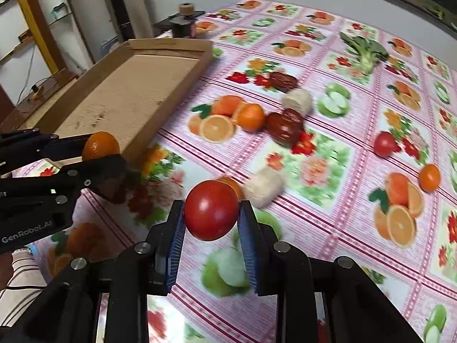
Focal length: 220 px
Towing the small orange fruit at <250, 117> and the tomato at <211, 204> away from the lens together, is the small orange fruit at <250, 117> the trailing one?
no
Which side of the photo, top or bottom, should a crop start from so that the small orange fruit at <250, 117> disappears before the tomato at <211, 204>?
top
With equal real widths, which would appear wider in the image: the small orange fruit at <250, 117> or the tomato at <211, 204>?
the tomato
